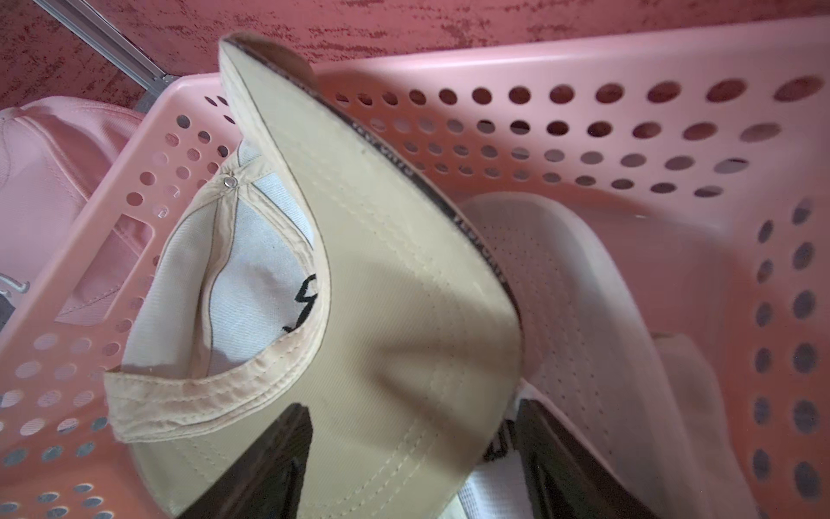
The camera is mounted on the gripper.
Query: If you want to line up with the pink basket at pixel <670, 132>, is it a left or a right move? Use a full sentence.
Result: In this image, the pink basket at pixel <670, 132> sits on the gripper's right.
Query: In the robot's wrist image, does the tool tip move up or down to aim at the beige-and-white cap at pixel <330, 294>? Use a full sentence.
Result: Per the wrist feed, pointing the jaws at the beige-and-white cap at pixel <330, 294> needs a move up.
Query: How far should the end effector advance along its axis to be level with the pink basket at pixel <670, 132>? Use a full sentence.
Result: Projected onto the approach axis, the distance from the fingertips to the pink basket at pixel <670, 132> comes to 1.9 inches.
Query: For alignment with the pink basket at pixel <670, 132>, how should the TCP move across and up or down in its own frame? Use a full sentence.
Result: The sideways and vertical offset from the gripper's axis to the pink basket at pixel <670, 132> is 3.6 inches right and 3.1 inches up.
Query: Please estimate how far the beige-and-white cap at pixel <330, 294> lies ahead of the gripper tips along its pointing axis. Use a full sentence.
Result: The axial distance from the jaws to the beige-and-white cap at pixel <330, 294> is 1.6 inches.
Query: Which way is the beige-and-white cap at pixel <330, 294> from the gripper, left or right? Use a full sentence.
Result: To reach the beige-and-white cap at pixel <330, 294>, the hand has to go left.
